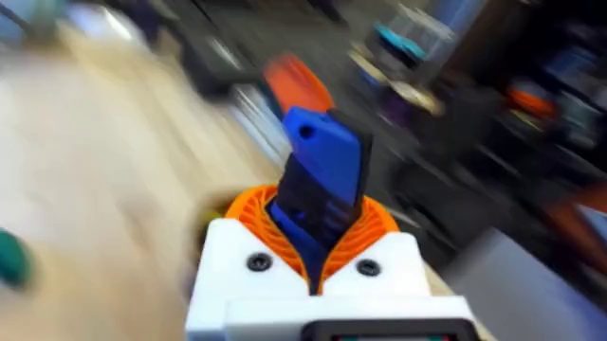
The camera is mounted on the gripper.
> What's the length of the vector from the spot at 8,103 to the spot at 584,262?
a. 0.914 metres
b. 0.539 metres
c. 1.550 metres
c.
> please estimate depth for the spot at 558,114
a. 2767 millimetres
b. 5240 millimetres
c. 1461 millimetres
a.
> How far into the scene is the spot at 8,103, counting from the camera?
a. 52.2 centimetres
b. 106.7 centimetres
a.
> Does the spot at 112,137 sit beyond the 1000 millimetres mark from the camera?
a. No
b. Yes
a.
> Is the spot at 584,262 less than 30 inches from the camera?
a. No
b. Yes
a.
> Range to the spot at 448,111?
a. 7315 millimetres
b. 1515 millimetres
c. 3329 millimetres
b.
